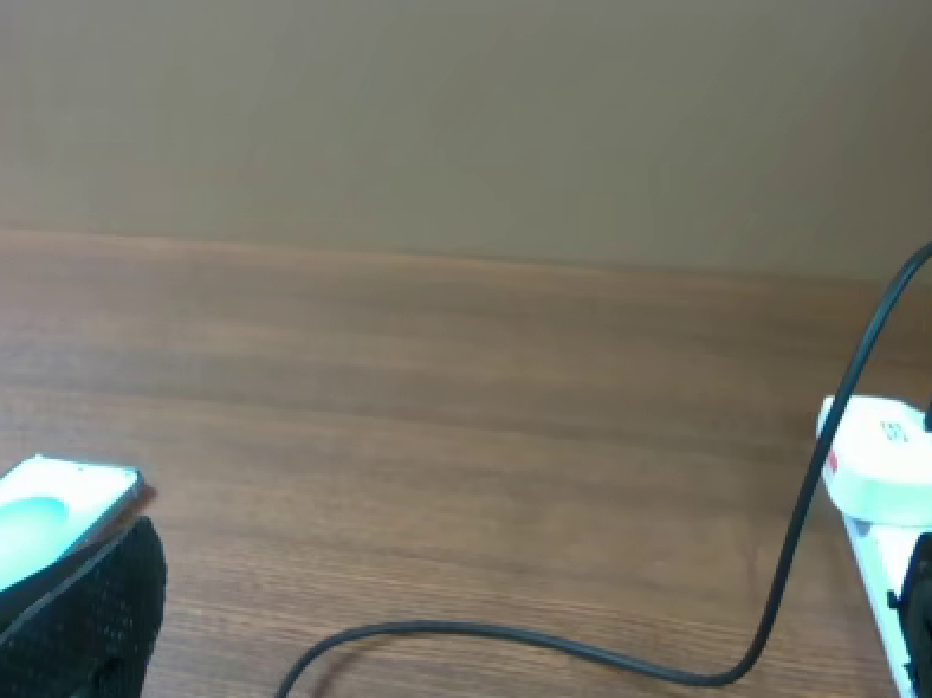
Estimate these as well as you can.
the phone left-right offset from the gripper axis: left 22.7 cm
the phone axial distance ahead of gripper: 21.1 cm
